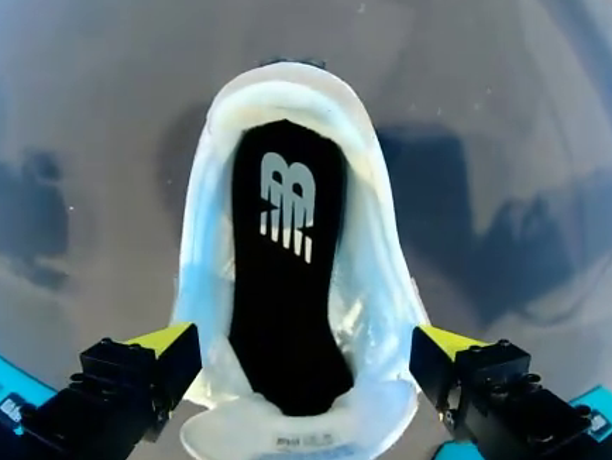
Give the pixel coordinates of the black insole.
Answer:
(279, 295)

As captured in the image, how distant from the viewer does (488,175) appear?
197mm

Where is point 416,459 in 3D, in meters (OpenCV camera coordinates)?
(0.130, 0.274, 0.258)

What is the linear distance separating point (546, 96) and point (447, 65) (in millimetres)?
111

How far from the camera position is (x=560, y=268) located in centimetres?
21.5

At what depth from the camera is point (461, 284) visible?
0.213 m

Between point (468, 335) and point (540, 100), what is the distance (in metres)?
0.219

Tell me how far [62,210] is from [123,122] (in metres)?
0.100

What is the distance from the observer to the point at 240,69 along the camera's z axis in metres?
0.181

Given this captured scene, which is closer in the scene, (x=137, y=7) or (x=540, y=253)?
(x=137, y=7)

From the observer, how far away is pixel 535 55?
17.6 centimetres

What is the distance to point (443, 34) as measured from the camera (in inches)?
6.90

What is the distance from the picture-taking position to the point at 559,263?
21.4 centimetres

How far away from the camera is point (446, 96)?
185 mm

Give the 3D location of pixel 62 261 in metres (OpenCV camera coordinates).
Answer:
(-0.223, 0.032, 0.206)

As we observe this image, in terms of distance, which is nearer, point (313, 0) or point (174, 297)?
point (313, 0)

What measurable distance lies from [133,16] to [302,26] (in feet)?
0.472
